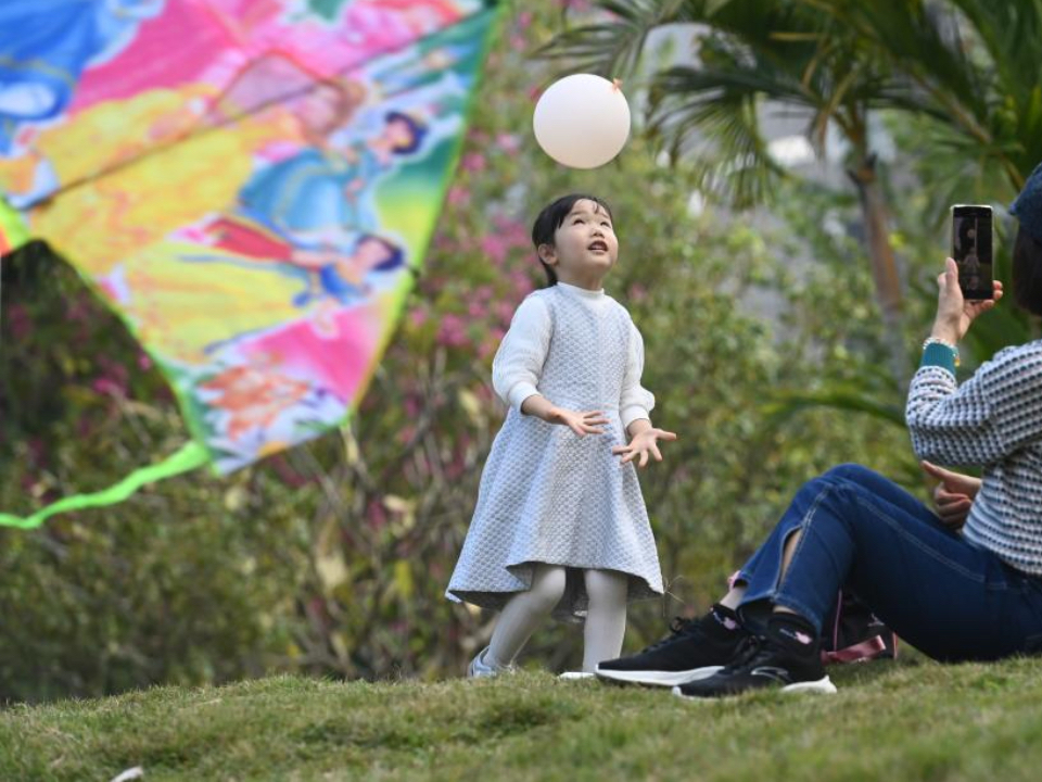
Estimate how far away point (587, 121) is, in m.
9.562
